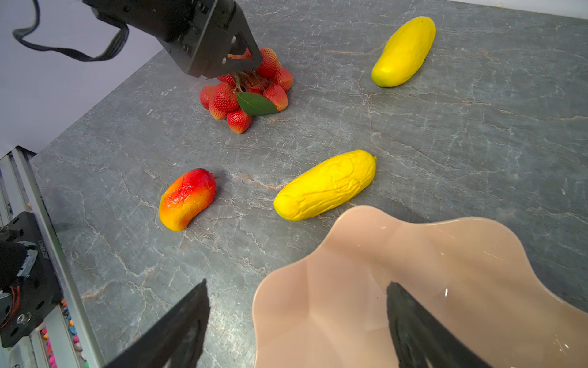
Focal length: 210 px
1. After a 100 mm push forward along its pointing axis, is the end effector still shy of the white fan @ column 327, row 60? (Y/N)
Not in the image.
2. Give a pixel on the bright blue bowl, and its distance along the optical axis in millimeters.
Bright blue bowl not visible.
